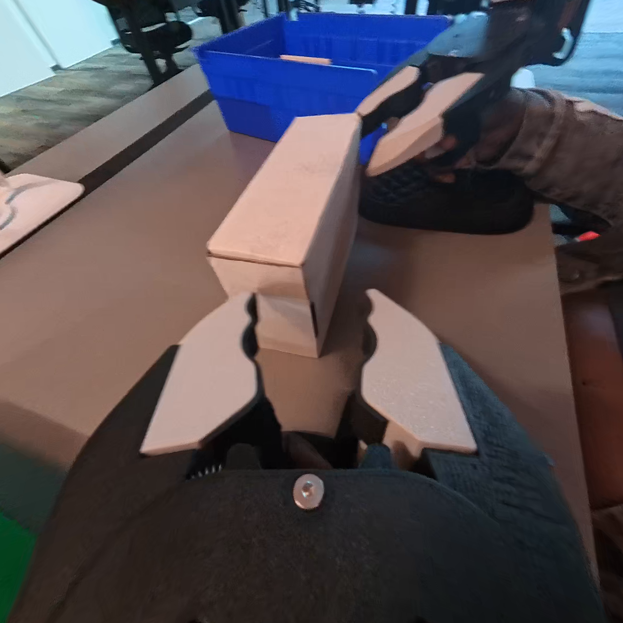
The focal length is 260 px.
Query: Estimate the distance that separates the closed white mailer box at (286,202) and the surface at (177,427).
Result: I'd say 12.2 centimeters.
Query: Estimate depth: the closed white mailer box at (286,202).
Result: The closed white mailer box at (286,202) sits about 14.5 centimeters away.
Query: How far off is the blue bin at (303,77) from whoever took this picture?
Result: 30.3 centimeters.
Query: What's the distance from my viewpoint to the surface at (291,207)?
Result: Around 14.2 centimeters.
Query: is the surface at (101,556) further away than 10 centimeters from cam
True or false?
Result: False
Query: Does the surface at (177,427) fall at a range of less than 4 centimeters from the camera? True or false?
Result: False
